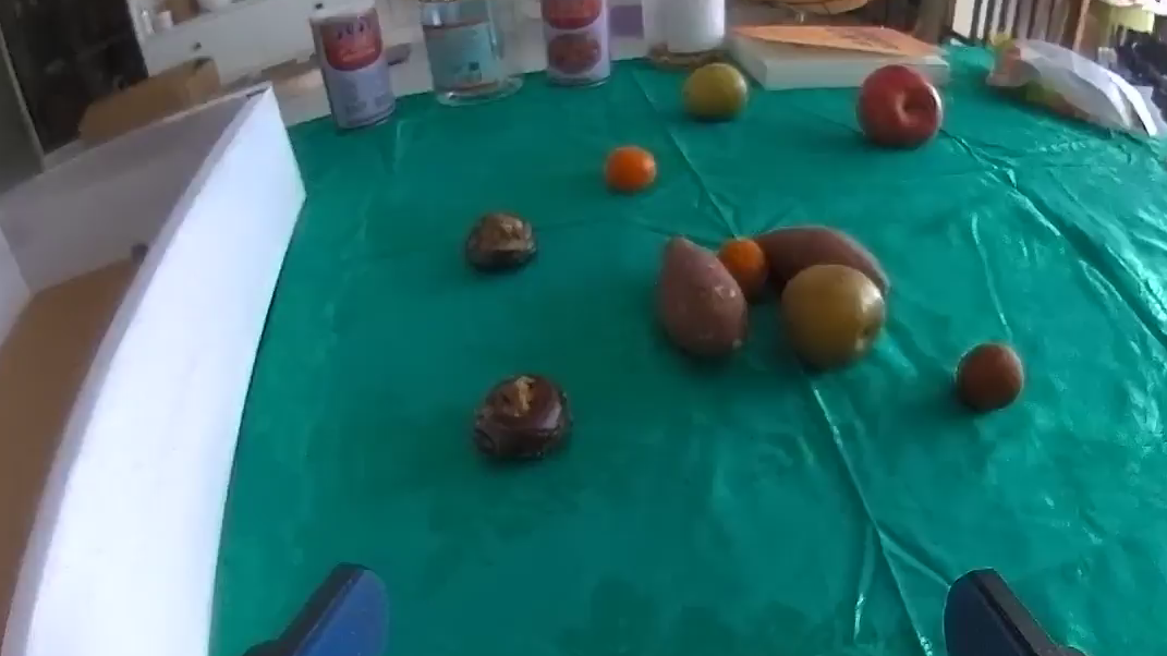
The estimated width of the dark wrinkled fruit at (522, 418) is 41 millimeters.
Edge to edge, the brown oval fruit at (704, 315) spans 41 millimeters.
Measured from the camera, the brown oval fruit at (704, 315) is 303 millimeters away.
In camera coordinates, the dark wrinkled fruit at (522, 418) has a depth of 276 millimeters.
